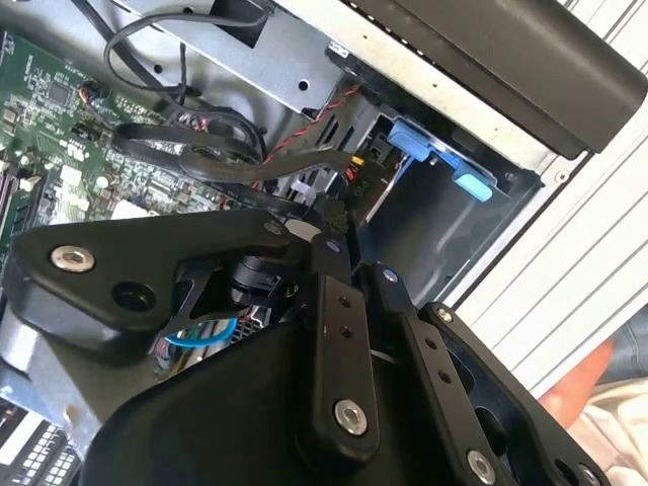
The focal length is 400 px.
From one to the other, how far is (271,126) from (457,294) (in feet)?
0.609

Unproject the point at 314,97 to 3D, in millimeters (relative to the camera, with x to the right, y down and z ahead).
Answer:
(-5, -72, 200)

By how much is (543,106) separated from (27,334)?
15.6 cm

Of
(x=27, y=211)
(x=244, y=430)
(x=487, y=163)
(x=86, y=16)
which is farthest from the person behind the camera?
(x=27, y=211)

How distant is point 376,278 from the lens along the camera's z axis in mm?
120

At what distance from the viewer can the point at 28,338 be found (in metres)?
0.066

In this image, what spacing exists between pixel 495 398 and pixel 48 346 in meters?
0.094

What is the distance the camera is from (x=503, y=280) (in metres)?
0.373

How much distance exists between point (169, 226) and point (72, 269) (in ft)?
0.084

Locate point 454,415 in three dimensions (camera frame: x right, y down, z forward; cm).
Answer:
(2.4, 3.2, 7.3)

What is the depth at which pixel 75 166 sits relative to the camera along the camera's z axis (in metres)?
0.291

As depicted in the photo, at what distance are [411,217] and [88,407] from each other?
0.688 ft

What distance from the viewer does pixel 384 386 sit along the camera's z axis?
3.31 inches

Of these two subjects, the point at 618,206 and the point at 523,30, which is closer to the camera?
the point at 523,30

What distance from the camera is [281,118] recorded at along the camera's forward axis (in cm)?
29.1

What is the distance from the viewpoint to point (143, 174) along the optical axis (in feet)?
0.968

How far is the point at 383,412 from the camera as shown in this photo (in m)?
0.077

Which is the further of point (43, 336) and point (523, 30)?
point (523, 30)

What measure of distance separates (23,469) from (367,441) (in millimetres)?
501

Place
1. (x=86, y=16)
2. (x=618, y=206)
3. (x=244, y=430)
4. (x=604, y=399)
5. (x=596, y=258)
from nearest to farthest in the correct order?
(x=244, y=430) → (x=86, y=16) → (x=618, y=206) → (x=596, y=258) → (x=604, y=399)

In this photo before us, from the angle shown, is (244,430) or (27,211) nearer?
(244,430)

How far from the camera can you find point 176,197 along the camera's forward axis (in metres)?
0.303

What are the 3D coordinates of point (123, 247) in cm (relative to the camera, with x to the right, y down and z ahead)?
(-3.9, 0.1, 7.8)
